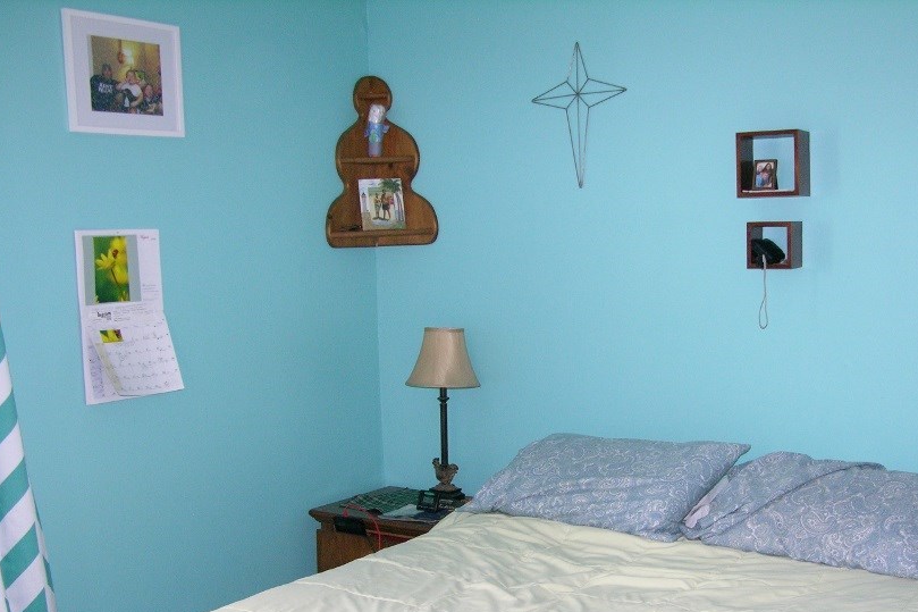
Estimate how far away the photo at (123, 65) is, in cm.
325.5
